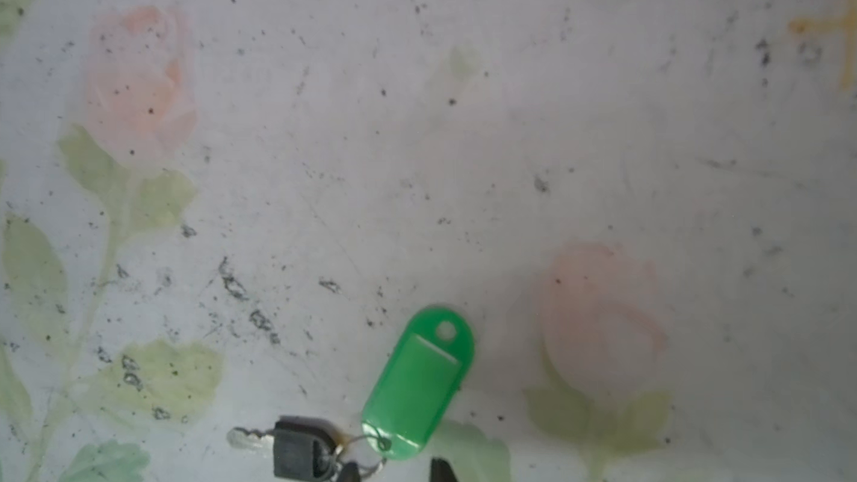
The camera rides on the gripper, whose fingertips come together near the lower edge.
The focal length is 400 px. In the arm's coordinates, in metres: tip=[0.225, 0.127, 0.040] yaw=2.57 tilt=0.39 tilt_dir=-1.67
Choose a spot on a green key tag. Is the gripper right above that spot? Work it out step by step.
Green key tag: pixel (431, 358)
Spot straight below the gripper: (416, 410)
Offset right in the image ≈ 0.005 m
Offset up in the image ≈ 0.016 m
Image right, in the arm's axes = (cos(yaw), sin(yaw)) = (cos(2.57), sin(2.57)) = (-0.841, 0.541)
Image up, in the arm's axes = (-sin(yaw), cos(yaw)) = (-0.541, -0.841)
Move = offset right * image right + offset up * image up = 0.005 * (-0.841, 0.541) + 0.016 * (-0.541, -0.841) = (-0.013, -0.011) m
Goal = tip + move = (0.225, 0.127) + (-0.013, -0.011) = (0.212, 0.116) m
Distance to move = sqrt((-0.013)^2 + (-0.011)^2) = 0.017 m
Lined up (within 0.02 m)? 0.017 < 0.02, so yes
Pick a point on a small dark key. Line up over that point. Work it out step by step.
Small dark key: pixel (303, 443)
Spot straight below the gripper: (416, 410)
Offset right in the image ≈ -0.035 m
Offset up in the image ≈ -0.013 m
Image right, in the arm's axes = (cos(yaw), sin(yaw)) = (cos(2.57), sin(2.57)) = (-0.841, 0.541)
Image up, in the arm's axes = (-sin(yaw), cos(yaw)) = (-0.541, -0.841)
Move = offset right * image right + offset up * image up = -0.035 * (-0.841, 0.541) + (-0.013) * (-0.541, -0.841) = (0.036, -0.008) m
Goal = tip + move = (0.225, 0.127) + (0.036, -0.008) = (0.261, 0.119) m
Distance to move = sqrt(0.036^2 + (-0.008)^2) = 0.037 m
Already lined up (within 0.02 m)? 0.037 >= 0.02, so no
